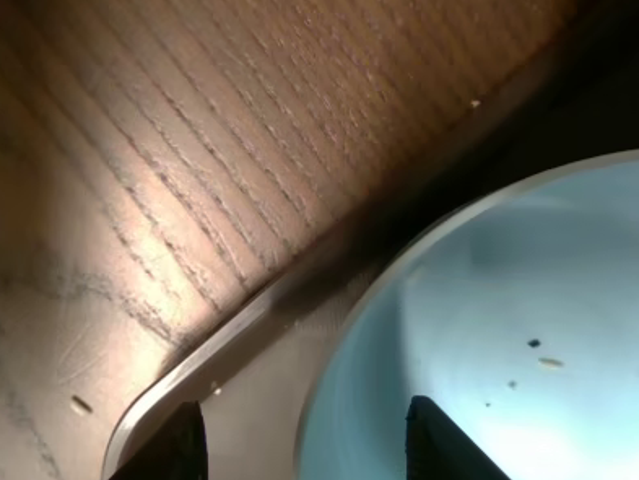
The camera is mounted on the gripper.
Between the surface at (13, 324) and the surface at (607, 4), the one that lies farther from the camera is the surface at (13, 324).
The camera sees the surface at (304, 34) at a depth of 12 centimeters.
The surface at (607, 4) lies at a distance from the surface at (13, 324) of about 17 centimeters.
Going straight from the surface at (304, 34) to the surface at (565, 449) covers 12 centimeters.
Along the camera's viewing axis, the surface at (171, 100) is 13 centimeters out.
